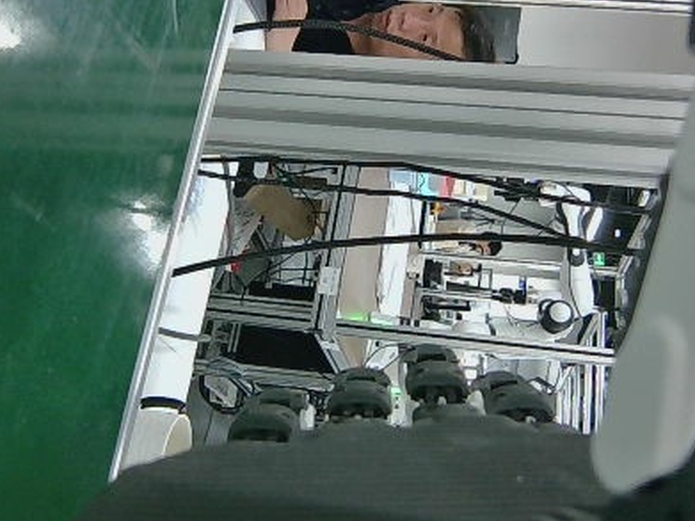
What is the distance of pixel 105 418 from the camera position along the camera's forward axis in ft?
0.925

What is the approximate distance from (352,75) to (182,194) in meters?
0.198

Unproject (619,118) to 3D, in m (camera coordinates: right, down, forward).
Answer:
(0.155, -0.081, 0.462)

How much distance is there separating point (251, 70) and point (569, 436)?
0.422 metres

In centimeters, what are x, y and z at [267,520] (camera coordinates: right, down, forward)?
(-0.9, 2.8, 9.3)

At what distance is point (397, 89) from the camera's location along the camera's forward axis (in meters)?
0.486

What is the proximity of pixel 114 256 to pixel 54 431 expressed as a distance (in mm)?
58

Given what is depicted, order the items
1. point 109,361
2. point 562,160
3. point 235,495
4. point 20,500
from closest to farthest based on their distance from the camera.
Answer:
point 235,495
point 20,500
point 109,361
point 562,160

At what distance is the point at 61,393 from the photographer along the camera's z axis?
25.0cm

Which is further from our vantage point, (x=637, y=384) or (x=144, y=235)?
(x=144, y=235)

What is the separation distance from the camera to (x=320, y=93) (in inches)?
19.34

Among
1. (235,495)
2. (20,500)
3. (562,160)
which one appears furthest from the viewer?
(562,160)

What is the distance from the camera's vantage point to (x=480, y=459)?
0.113 meters

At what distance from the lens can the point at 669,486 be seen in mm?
92

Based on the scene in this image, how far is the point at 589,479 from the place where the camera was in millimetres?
102

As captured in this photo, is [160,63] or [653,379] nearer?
[653,379]

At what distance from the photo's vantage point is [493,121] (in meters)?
0.470

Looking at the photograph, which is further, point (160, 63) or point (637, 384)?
point (160, 63)

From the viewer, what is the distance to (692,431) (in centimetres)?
9.4

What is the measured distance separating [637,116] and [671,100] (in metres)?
0.022

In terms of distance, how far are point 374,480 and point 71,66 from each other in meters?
0.171

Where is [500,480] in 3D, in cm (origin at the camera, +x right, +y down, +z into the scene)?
(2.0, 2.8, 10.8)

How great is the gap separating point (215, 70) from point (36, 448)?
0.179 metres
